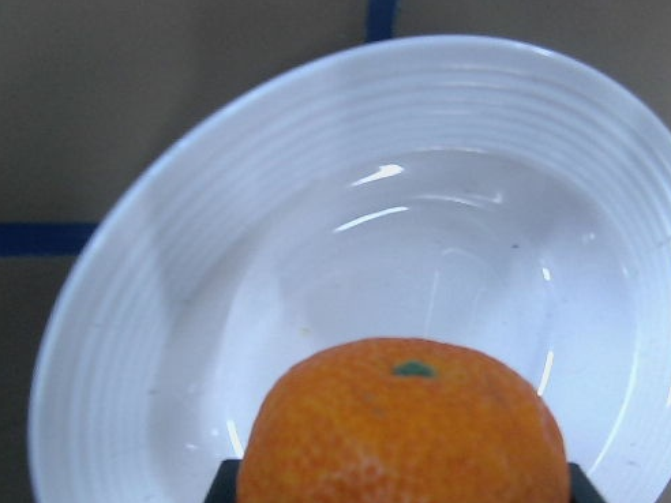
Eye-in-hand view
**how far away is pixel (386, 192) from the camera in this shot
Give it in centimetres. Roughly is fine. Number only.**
18

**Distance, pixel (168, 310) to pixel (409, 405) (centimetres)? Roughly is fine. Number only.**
7

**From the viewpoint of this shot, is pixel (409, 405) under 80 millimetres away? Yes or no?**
no

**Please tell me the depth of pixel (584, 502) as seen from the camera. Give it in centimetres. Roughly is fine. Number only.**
13

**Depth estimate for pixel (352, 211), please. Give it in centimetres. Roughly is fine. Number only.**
19

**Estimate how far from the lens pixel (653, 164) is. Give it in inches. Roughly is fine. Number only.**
8

